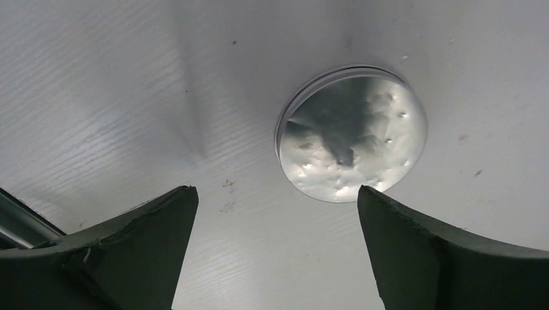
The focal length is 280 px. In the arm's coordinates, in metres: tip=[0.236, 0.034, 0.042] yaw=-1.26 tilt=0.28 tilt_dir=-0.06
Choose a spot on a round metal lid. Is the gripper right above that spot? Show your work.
Round metal lid: pixel (351, 128)
Where the gripper would land: (271, 161)
Gap right in the image: about 0.044 m
Gap up in the image: about 0.025 m
Image right, in the arm's axes = (cos(yaw), sin(yaw)) = (cos(-1.26), sin(-1.26)) = (0.306, -0.952)
Image up, in the arm's axes = (-sin(yaw), cos(yaw)) = (0.952, 0.306)
Move = gap right * image right + gap up * image up = 0.044 * (0.306, -0.952) + 0.025 * (0.952, 0.306) = (0.037, -0.034) m
Target = tip + move = (0.236, 0.034) + (0.037, -0.034) = (0.273, 0.000) m
Length of the move = sqrt(0.037^2 + (-0.034)^2) = 0.050 m
Lined up (within 0.02 m)? 0.050 >= 0.02, so no
